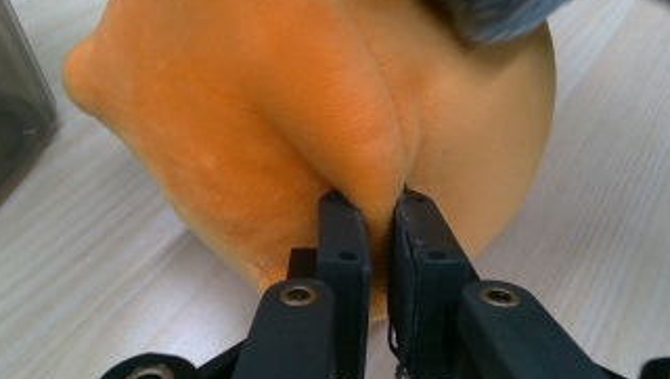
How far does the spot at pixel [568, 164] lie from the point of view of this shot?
Approximately 19.9 cm.
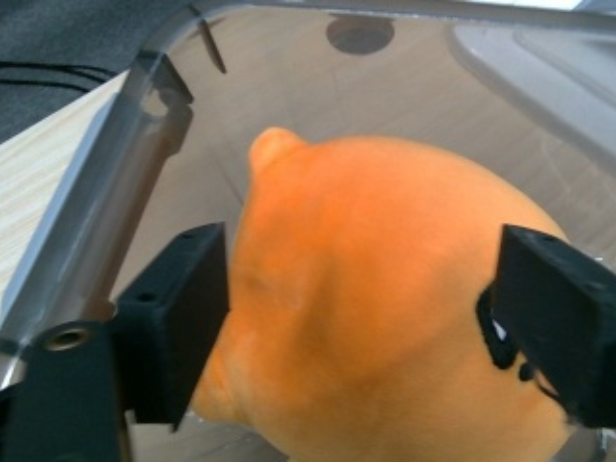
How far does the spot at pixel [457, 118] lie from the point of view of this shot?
Approximately 26.7 cm.
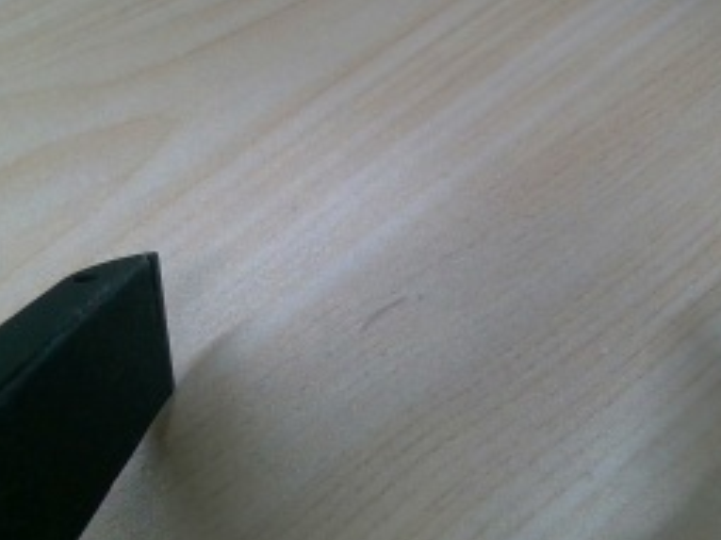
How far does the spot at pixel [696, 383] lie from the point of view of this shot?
Approximately 9.5 cm.
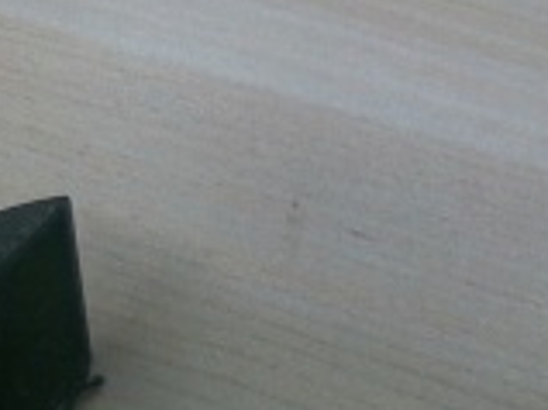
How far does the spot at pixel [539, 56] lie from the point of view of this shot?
Approximately 11.3 cm.
